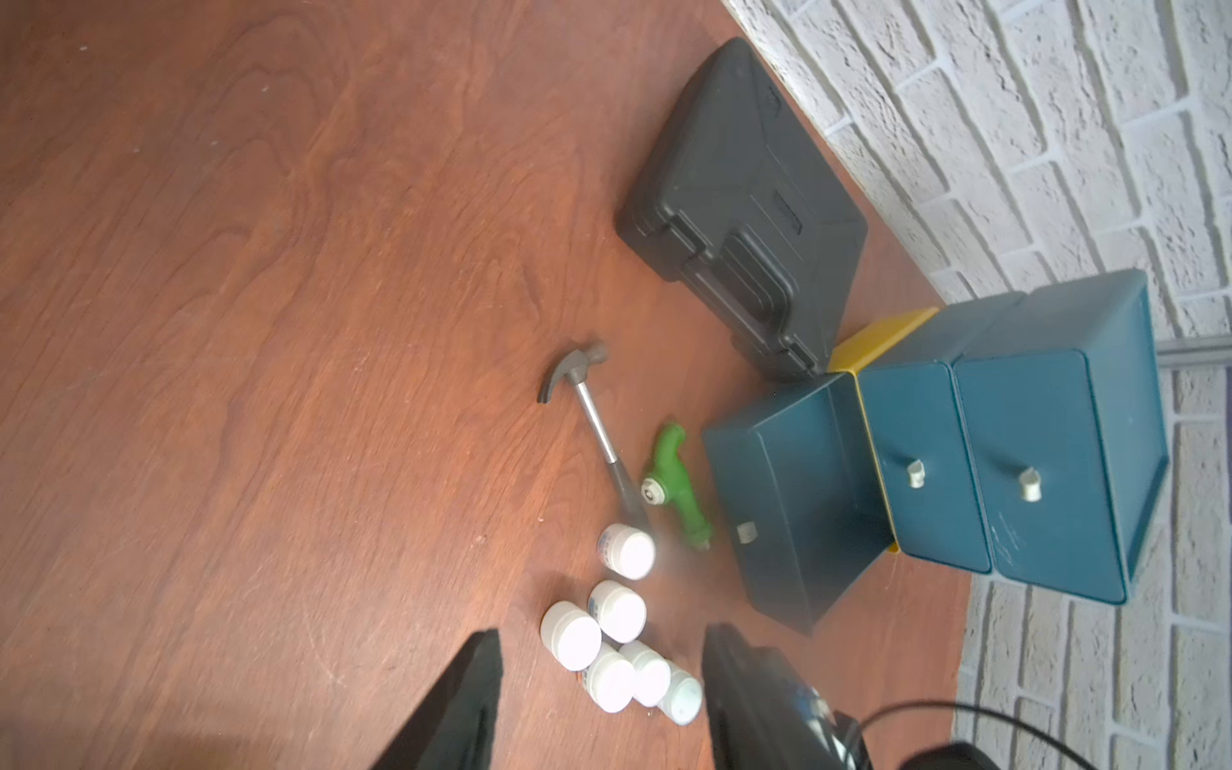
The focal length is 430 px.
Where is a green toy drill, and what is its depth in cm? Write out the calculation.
Position in the image: (673, 489)
Opposite edges: (644, 497), (691, 484)
Apparent size = √((691 - 644)² + (497 - 484)²) = 49 px
Real size ≈ 4.2 cm
Distance = focal length × real size / apparent size = 430 × 4.2 / 49 = 36.9 cm
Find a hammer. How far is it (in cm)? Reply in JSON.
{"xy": [593, 427], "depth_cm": 34.2}
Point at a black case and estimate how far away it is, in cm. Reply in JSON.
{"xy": [747, 219], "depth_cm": 35.3}
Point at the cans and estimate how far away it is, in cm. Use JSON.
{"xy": [610, 683], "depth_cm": 31.0}
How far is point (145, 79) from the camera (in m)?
0.223
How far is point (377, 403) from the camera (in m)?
0.271
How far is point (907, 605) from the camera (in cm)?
58.2
